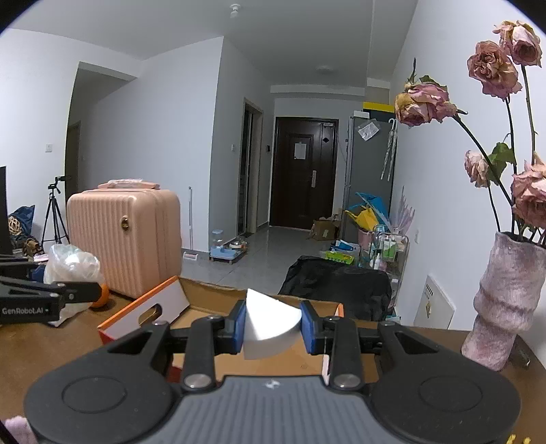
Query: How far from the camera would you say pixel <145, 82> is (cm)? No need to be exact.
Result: 254
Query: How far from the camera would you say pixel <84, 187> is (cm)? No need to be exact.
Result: 326
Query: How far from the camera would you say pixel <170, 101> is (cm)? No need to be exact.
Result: 251
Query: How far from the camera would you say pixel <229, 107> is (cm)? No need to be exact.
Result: 275
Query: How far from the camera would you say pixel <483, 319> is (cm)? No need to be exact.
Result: 32
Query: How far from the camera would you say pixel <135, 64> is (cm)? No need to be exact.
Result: 244
